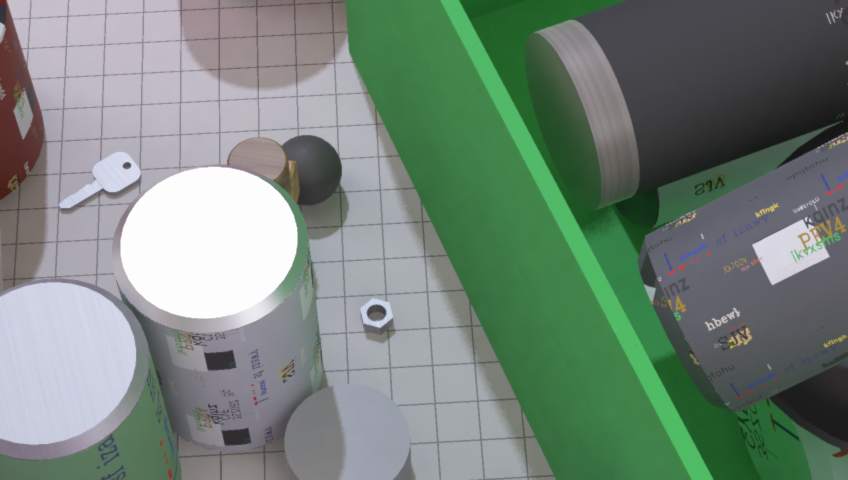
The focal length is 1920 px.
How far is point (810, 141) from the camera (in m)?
0.73
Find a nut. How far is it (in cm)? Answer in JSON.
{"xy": [373, 308], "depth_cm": 82.6}
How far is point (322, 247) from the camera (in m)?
0.85
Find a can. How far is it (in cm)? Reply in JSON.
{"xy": [222, 302], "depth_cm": 70.5}
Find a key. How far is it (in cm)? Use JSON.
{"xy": [107, 180], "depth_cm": 86.1}
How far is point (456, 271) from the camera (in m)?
0.84
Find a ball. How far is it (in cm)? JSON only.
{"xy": [314, 168], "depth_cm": 83.3}
